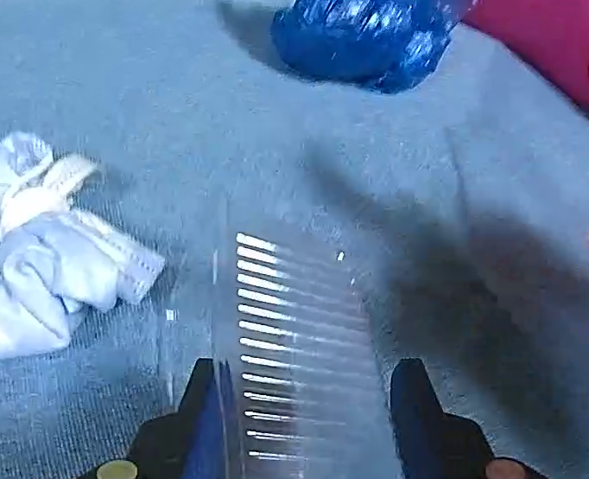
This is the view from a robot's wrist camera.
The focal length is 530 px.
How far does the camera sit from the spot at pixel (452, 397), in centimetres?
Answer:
Depth: 17.2 cm.
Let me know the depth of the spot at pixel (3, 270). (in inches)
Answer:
The depth is 4.9 in.
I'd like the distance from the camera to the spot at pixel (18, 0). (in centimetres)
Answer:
I'd say 25.4 cm.
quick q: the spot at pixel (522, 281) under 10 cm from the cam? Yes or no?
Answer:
no
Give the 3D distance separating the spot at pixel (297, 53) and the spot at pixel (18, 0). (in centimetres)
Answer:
Somewhere around 16.6 cm.
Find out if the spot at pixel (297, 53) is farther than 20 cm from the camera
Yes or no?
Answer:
yes
